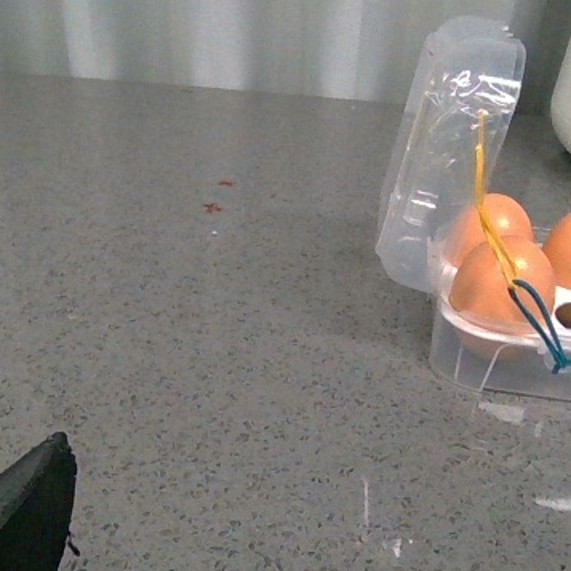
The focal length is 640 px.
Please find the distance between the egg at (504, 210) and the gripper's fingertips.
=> It's 22.7 cm.
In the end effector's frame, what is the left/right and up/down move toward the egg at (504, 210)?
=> Move the gripper 9.6 cm to the right and 3.3 cm down.
